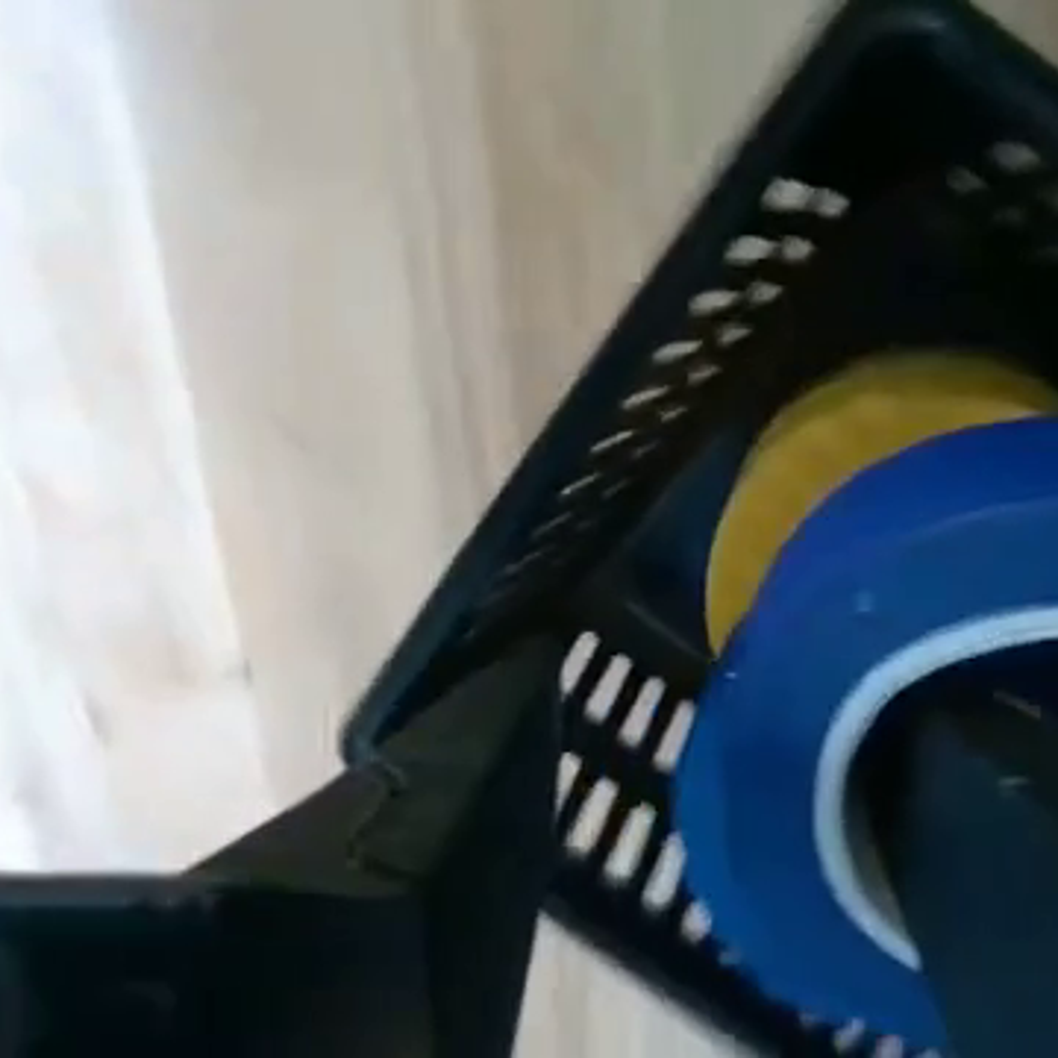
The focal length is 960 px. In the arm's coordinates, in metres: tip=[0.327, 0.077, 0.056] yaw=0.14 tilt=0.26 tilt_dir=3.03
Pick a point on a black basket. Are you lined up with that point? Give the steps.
Black basket: pixel (941, 210)
Spot straight below the gripper: (712, 703)
Gap right in the image ≈ 0.023 m
Gap up in the image ≈ 0.055 m
Image right, in the arm's axes = (cos(yaw), sin(yaw)) = (cos(0.14), sin(0.14)) = (0.990, 0.140)
Image up, in the arm's axes = (-sin(yaw), cos(yaw)) = (-0.140, 0.990)
Move = gap right × image right + gap up × image up = 0.023 × (0.990, 0.140) + 0.055 × (-0.140, 0.990) = (0.015, 0.058) m
New position = tip + move = (0.327, 0.077) + (0.015, 0.058) = (0.342, 0.135) m
Distance to move = √(0.015² + 0.058²) = 0.060 m
Lined up (within 0.02 m)? 0.060 ≥ 0.02, so no
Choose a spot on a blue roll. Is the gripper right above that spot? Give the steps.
Blue roll: pixel (1038, 530)
Spot straight below the gripper: (712, 703)
Gap right in the image ≈ 0.029 m
Gap up in the image ≈ 0.028 m
Image right, in the arm's axes = (cos(yaw), sin(yaw)) = (cos(0.14), sin(0.14)) = (0.990, 0.140)
Image up, in the arm's axes = (-sin(yaw), cos(yaw)) = (-0.140, 0.990)
Move = gap right × image right + gap up × image up = 0.029 × (0.990, 0.140) + 0.028 × (-0.140, 0.990) = (0.025, 0.032) m
New position = tip + move = (0.327, 0.077) + (0.025, 0.032) = (0.352, 0.109) m
Distance to move = √(0.025² + 0.032²) = 0.041 m
Lined up (within 0.02 m)? 0.041 ≥ 0.02, so no
